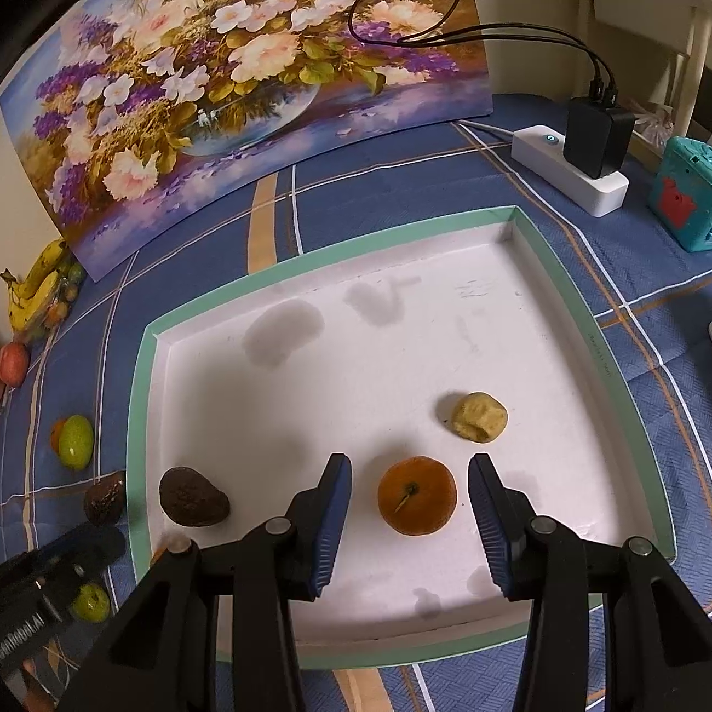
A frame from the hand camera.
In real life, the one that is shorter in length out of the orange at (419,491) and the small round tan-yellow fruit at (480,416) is the small round tan-yellow fruit.
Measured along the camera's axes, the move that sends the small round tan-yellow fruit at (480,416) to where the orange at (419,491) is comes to 1.1 inches left, 1.1 inches down and 0.6 inches back.
